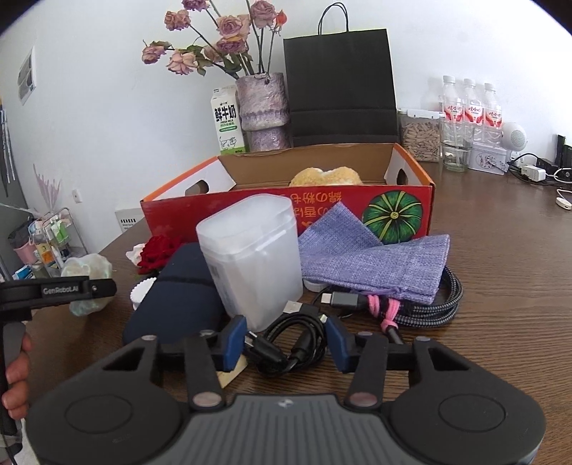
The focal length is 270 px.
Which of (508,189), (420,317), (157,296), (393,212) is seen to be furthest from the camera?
(508,189)

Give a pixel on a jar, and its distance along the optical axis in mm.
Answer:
[420,135], 511 mm

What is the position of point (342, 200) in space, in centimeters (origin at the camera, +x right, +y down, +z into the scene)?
(5.1, -5.3, 23.5)

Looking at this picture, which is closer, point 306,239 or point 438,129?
point 306,239

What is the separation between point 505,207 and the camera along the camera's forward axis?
31.2 centimetres

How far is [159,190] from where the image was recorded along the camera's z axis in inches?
12.74

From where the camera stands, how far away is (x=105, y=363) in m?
0.063

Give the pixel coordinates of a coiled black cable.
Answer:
[290, 343]

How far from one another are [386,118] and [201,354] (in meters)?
0.607

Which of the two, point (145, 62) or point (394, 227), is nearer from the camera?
point (394, 227)

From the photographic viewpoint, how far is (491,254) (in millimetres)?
226

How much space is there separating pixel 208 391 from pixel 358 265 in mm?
162

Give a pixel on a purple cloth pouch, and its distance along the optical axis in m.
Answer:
(371,257), 0.203 m

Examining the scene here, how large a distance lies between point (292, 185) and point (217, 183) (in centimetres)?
17.1

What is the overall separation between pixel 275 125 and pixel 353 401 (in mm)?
663

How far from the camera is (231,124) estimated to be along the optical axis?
0.648m

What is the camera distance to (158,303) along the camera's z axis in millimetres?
188

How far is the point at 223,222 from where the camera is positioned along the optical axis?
17.0 centimetres

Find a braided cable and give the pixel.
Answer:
(438, 313)

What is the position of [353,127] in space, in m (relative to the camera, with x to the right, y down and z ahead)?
(0.155, -0.304, 0.552)

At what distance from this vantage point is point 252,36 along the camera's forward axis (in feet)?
1.552
